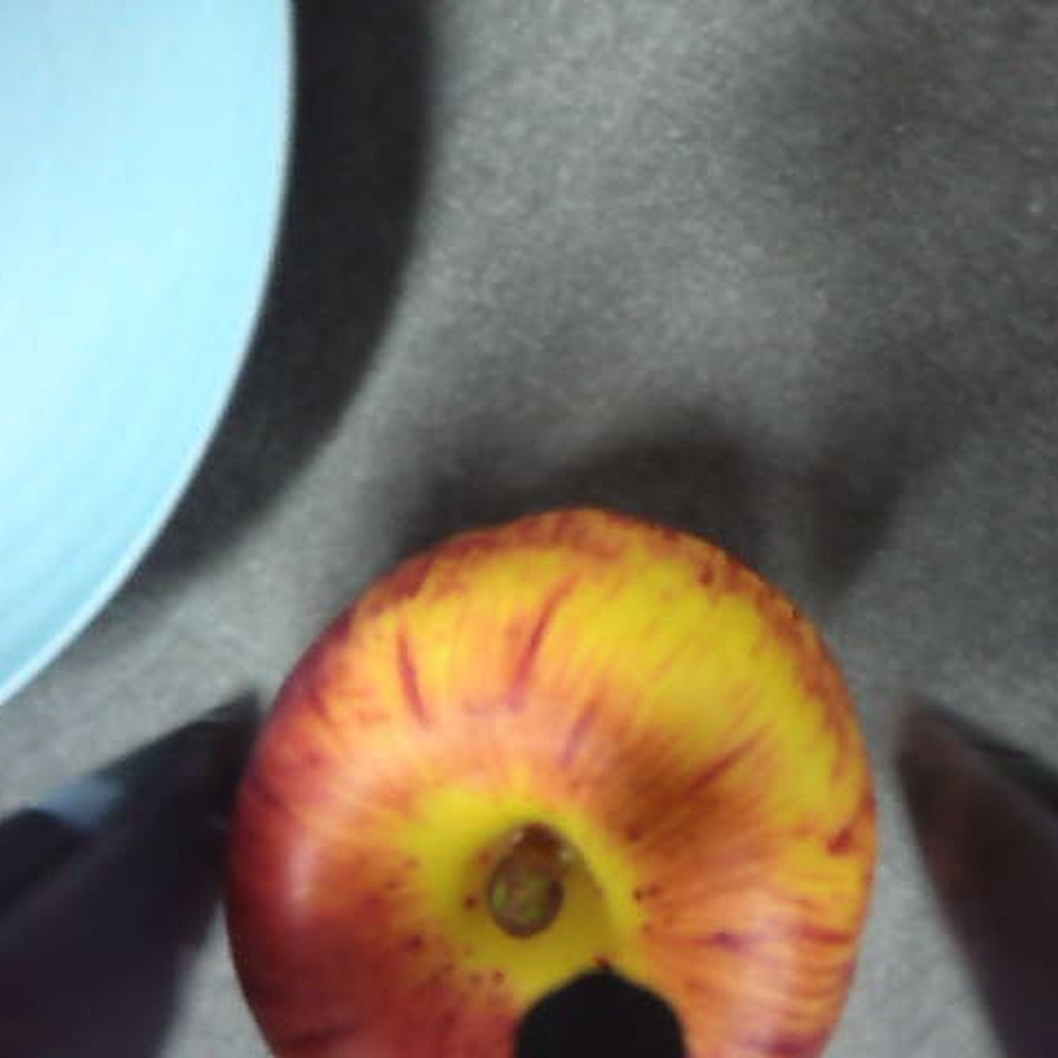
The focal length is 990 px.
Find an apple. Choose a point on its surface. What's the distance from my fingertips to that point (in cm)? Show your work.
Where the fingertips would meet: pixel (583, 717), depth ≈ 13.4 cm
Apple: pixel (569, 750), depth ≈ 9.0 cm
Ahead = object depth − fingertip depth = 9.0 − 13.4 = -4.4 cm
Right of the fingertips ≈ -0.1 cm
Down from the fingertips ≈ -0.6 cm
Straight-line distance = √(ahead² + right² + down²) = √((-4.4)² + (-0.1)² + (-0.6)²) = 4.4 cm
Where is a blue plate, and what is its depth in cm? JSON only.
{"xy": [73, 159], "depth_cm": 13.9}
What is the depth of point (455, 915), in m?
0.096
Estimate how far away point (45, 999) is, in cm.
8.6
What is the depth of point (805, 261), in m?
0.145
